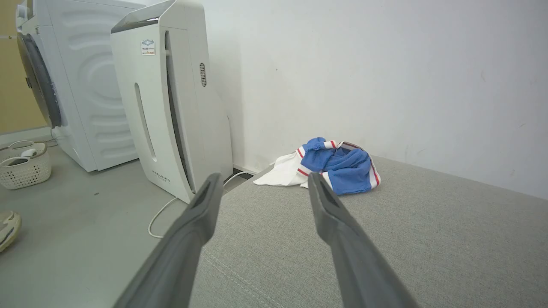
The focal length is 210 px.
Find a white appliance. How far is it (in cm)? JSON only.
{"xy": [183, 106], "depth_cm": 78.8}
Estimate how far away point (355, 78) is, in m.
0.707
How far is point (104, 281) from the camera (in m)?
0.640
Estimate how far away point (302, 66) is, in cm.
79.9
